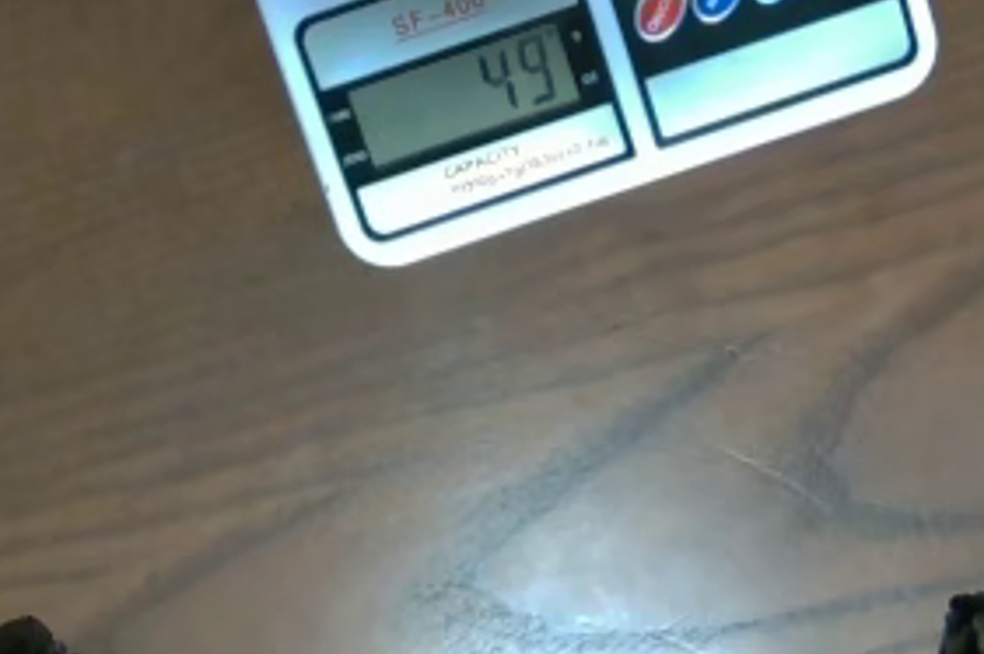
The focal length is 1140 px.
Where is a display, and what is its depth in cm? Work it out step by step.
Pixel: (488, 85)
Endpoints: (363, 129), (569, 63)
Span in the image = √((569 − 363)² + (129 − 63)²) = 216 px
Real span ≈ 5.1 cm
Depth = focal length × real span ÷ span in the image = 1140 × 5.1 ÷ 216 = 26.9 cm
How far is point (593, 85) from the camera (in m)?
0.271
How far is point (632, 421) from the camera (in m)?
0.291
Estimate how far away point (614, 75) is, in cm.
27.1
